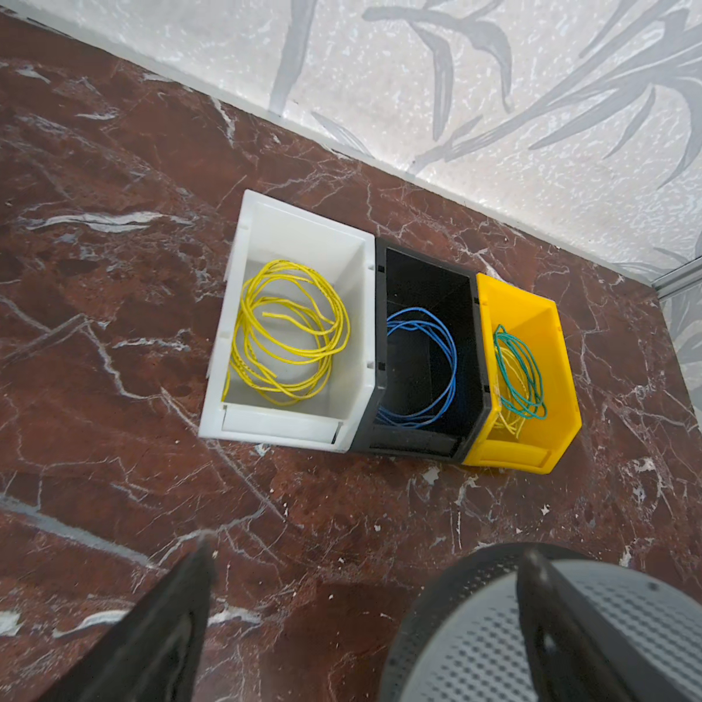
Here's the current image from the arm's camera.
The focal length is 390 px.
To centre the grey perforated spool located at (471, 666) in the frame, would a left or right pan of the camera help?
right
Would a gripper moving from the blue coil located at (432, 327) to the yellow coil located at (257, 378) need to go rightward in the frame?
no
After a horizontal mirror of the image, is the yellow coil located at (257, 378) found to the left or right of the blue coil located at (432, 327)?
right
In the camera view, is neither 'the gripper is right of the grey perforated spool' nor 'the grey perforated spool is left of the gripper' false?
no
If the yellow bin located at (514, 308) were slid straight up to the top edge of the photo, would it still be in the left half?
no
